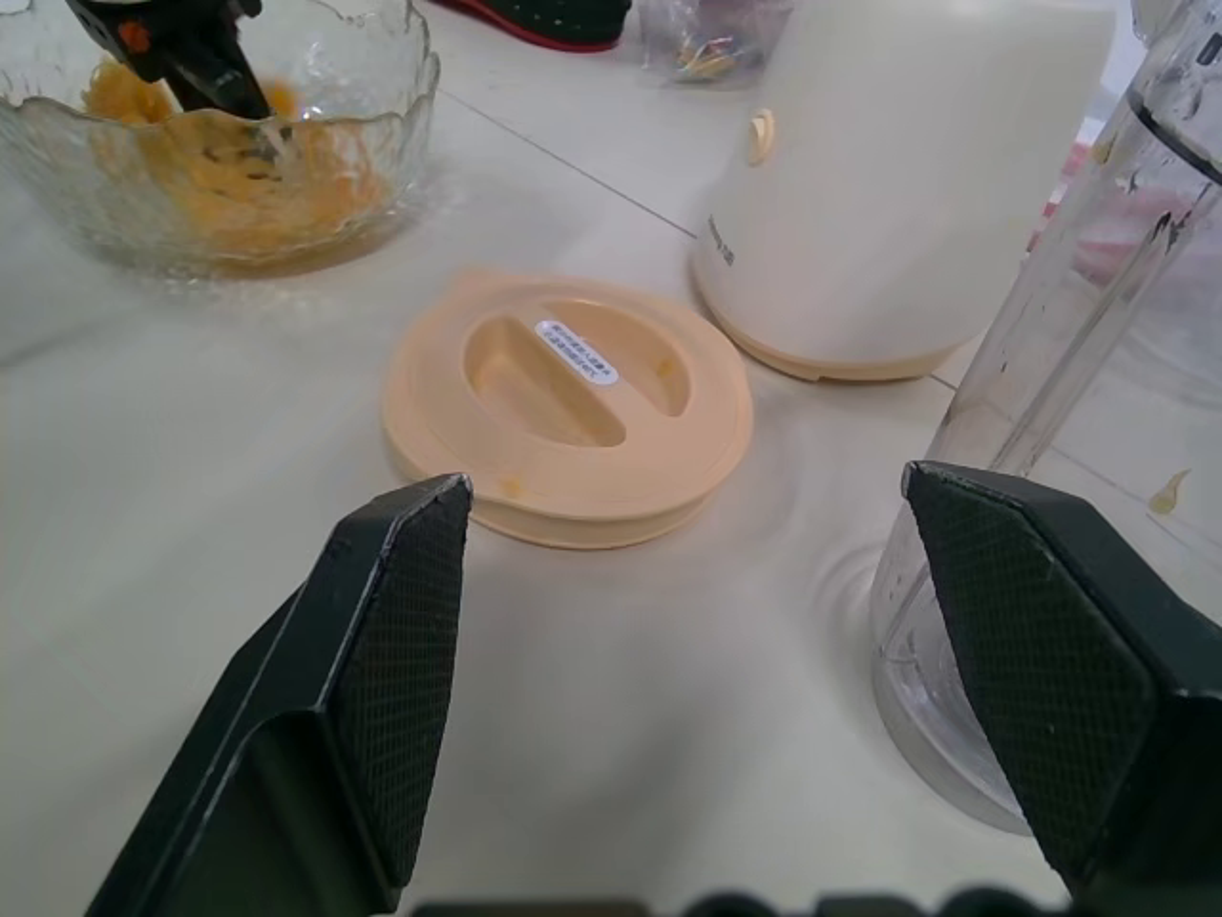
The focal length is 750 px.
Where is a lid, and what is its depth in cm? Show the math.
Pixel: (592, 402)
Endpoints: (389, 371), (743, 453)
Apparent size = sqrt((743 - 389)^2 + (453 - 371)^2) = 363 px
Real size: about 12.6 cm
Distance = focal length * real size / apparent size = 750 * 12.6 / 363 = 26.0 cm
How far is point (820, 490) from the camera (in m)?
0.280
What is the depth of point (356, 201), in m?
0.319
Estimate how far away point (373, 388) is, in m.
0.274
